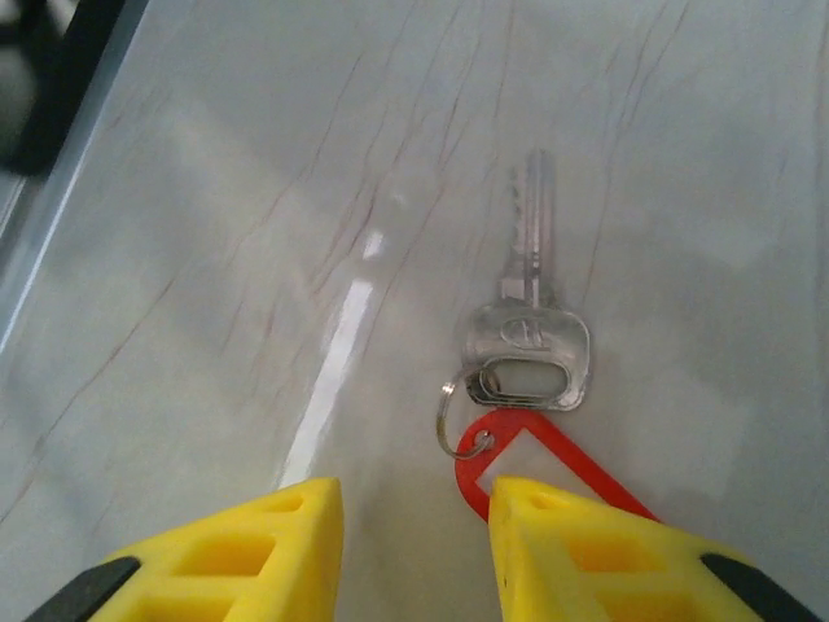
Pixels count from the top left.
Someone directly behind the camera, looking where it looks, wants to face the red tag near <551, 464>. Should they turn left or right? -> right
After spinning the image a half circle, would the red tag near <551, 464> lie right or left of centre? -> left
